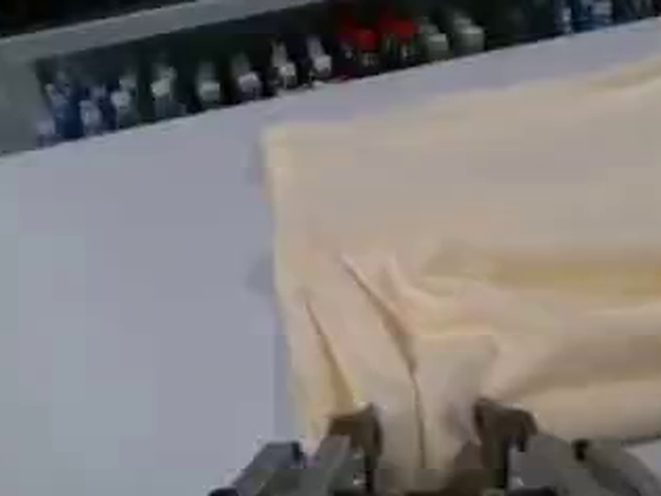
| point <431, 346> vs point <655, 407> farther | Point <431, 346> |
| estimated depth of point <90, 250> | 0.387 metres |
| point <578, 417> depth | 0.229 metres |
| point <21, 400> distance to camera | 0.290 metres |
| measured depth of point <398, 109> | 0.471 metres |
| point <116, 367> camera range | 0.297 metres |
